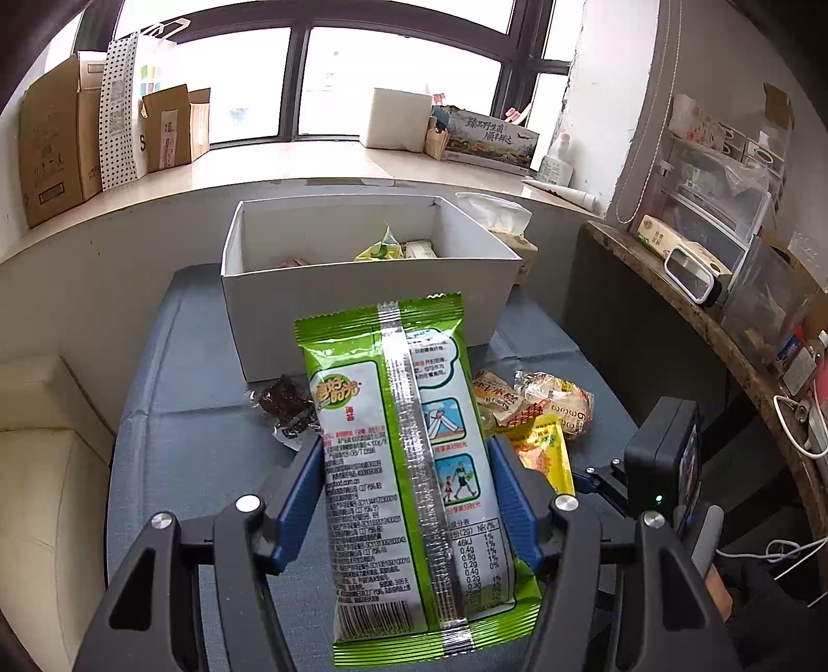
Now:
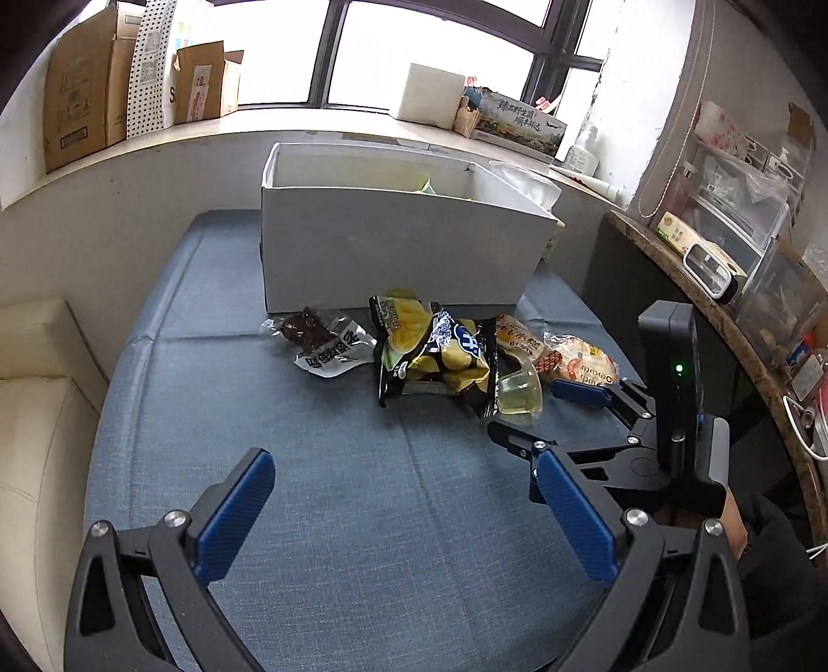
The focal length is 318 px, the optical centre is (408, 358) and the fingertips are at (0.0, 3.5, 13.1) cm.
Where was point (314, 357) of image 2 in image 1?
[290, 428]
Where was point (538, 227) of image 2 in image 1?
[504, 268]
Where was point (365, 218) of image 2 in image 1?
[323, 293]
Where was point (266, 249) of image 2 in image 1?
[235, 329]
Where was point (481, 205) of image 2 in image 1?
[441, 261]
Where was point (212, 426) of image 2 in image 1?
[208, 496]
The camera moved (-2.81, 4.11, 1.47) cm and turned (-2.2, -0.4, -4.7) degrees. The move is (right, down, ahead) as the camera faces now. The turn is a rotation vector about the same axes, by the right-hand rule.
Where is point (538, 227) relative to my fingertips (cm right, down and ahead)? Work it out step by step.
Same point in image 1: (504, 268)
Lens distortion: too large to triangulate
Estimated depth ~ 28.7 cm
Right of the camera ~ 13.3 cm
Down from the camera ~ -13.5 cm
From the fingertips = (right, down, depth) - fingertips = (13.3, -13.5, 28.7) - (0.0, 3.5, 13.1) = (13.3, -17.0, 15.6) cm
Between the fingers? no
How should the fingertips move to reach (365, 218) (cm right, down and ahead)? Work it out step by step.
Same point in image 1: (323, 293)
Lens distortion: too large to triangulate
Estimated depth ~ 23.1 cm
Right of the camera ~ -3.4 cm
Down from the camera ~ -10.9 cm
From the fingertips = (right, down, depth) - fingertips = (-3.4, -10.9, 23.1) - (0.0, 3.5, 13.1) = (-3.4, -14.4, 10.0) cm
Between the fingers? no
